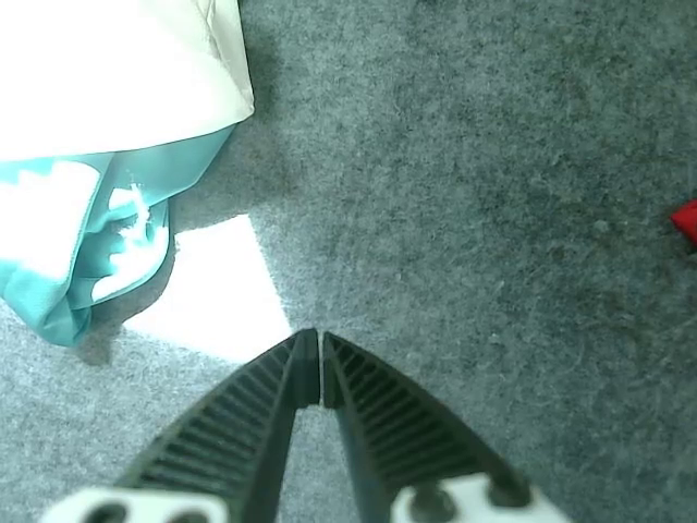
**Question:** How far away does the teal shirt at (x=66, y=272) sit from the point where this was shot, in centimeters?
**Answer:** 23.7 cm

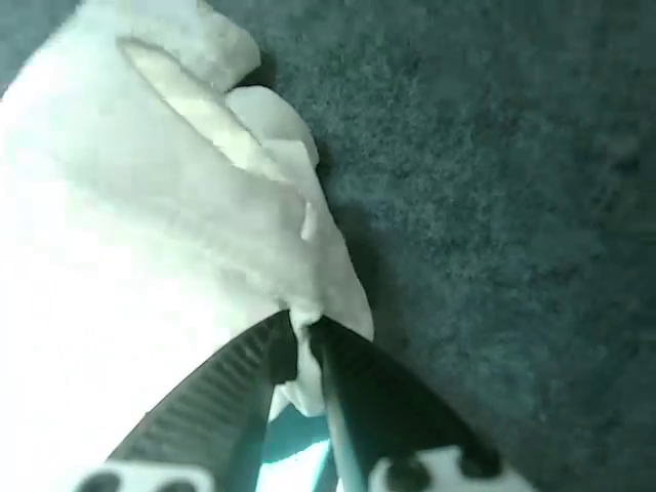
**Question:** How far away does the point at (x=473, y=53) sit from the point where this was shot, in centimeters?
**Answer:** 15.8 cm

